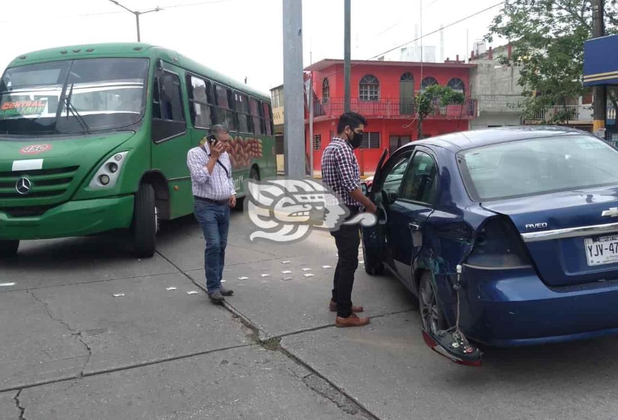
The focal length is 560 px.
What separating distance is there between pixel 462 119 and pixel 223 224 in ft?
105

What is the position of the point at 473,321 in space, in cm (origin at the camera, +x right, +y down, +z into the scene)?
(97, 65, 329)

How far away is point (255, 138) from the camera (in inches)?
536

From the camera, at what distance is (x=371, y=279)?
620 centimetres

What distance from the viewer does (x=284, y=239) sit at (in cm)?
900

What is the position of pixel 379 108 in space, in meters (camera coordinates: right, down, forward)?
(4.28, -6.22, 34.22)

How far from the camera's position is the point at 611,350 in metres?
3.88

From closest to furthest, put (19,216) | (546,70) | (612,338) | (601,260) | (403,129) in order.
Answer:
(601,260), (612,338), (19,216), (546,70), (403,129)

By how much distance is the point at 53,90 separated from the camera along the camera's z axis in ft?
23.9

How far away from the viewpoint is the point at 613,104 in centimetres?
1853

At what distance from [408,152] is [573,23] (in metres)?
17.8

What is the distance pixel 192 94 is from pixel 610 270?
741 cm

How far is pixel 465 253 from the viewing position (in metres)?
3.32

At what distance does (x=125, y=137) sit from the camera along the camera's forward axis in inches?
272

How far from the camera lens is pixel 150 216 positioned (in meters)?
7.16

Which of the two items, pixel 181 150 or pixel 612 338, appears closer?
pixel 612 338

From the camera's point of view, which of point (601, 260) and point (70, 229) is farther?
point (70, 229)

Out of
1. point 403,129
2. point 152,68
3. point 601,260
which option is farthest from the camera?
point 403,129

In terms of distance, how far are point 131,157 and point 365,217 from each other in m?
3.38

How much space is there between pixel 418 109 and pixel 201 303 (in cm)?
2876

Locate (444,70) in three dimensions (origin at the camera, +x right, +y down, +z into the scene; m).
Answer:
(8.57, -8.80, 35.38)

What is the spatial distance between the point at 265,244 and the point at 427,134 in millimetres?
28625

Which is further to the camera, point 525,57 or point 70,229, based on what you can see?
point 525,57
